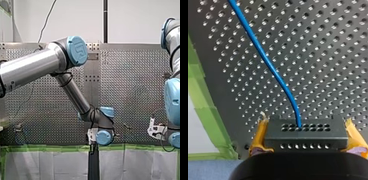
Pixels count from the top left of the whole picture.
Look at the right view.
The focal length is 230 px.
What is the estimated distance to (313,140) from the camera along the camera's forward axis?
107 millimetres

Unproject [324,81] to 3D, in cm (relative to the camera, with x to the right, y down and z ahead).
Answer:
(8.0, -1.5, 37.9)

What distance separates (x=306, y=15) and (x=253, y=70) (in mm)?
127

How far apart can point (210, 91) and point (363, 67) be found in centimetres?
27.2

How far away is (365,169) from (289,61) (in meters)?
0.302

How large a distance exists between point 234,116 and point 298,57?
0.590 ft

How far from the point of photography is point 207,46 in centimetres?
37.4

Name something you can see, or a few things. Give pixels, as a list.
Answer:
- cable (269, 64)

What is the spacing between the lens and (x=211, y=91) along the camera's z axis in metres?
0.425

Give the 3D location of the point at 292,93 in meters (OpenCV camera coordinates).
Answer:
(0.026, 0.006, 0.402)

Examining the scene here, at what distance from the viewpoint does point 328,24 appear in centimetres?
32.5

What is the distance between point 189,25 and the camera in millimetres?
359

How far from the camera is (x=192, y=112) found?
0.462 m

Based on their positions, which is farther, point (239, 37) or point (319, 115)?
point (319, 115)

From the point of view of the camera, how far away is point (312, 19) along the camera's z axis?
0.325 metres

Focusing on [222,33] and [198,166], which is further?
[198,166]

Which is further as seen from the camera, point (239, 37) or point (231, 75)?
point (231, 75)

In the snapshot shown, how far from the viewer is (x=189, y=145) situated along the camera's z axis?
0.525 m
